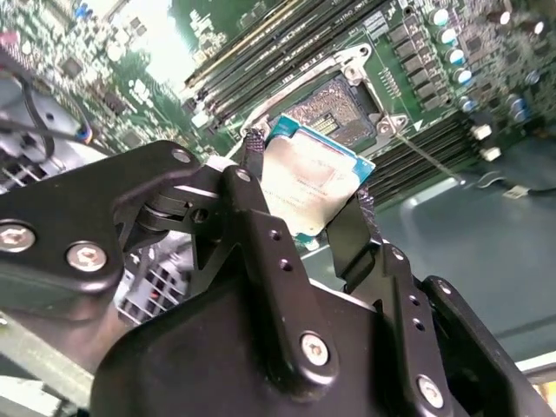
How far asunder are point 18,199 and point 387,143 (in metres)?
0.230

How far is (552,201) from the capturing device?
0.204 meters

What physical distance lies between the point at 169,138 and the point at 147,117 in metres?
0.021

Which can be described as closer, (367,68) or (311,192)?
(311,192)

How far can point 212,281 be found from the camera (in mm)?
95

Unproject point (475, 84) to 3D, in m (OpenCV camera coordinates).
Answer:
(0.131, -0.080, 0.225)

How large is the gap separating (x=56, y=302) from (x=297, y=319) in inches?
1.65

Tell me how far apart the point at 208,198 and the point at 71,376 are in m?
0.060

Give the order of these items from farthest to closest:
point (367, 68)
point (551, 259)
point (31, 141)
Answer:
point (31, 141) > point (367, 68) > point (551, 259)

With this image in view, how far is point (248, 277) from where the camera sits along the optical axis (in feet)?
0.256

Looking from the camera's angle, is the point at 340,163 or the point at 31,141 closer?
the point at 340,163

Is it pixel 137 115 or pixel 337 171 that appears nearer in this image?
pixel 337 171

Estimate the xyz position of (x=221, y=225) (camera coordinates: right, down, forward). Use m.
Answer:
(-0.017, 0.006, 0.105)

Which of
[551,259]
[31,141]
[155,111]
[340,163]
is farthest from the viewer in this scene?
[31,141]

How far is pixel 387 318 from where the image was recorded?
0.286 feet

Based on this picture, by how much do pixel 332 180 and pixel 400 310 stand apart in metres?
0.069

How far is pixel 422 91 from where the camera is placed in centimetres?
22.3

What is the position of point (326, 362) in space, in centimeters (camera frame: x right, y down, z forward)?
(0.9, 2.8, 6.1)

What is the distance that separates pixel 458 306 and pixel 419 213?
0.564ft

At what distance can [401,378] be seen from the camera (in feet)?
0.220

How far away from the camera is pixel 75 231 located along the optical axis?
6.4 cm

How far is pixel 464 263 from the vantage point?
8.32 inches

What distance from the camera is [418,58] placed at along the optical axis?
0.211 meters
